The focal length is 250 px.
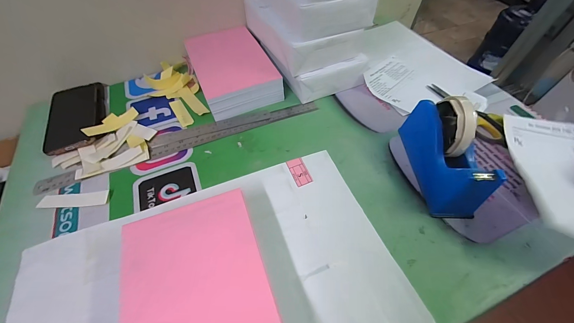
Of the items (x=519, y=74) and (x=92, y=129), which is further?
(x=519, y=74)

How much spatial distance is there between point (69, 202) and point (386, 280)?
445mm

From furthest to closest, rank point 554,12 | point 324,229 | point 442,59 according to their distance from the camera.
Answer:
point 554,12 → point 442,59 → point 324,229

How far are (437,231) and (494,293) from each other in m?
0.083

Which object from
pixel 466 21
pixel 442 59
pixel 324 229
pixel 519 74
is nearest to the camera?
pixel 324 229

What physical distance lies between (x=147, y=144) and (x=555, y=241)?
59.4 centimetres

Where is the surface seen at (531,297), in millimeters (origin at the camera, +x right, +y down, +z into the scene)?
(922, 514, 953)

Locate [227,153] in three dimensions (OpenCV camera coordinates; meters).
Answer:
(-0.097, -0.014, 0.414)

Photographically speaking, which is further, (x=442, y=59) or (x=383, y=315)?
(x=442, y=59)

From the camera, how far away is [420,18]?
7.084ft

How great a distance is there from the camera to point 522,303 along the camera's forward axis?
961mm

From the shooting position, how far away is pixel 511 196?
35.9cm

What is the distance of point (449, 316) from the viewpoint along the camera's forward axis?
27.1 centimetres

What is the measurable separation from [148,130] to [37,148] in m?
0.168

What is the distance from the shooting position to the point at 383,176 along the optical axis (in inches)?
15.02

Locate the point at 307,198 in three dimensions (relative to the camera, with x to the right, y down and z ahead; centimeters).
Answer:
(2.9, 5.3, 35.9)

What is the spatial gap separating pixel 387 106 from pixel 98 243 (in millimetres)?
500

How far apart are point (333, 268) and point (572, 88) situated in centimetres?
174.2

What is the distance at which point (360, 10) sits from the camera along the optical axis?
1.319 ft

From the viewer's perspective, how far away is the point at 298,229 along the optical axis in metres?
0.333

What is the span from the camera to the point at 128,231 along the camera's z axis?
0.269 meters

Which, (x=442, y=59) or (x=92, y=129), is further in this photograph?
(x=442, y=59)

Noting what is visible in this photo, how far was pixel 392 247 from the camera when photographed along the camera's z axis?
31.8cm
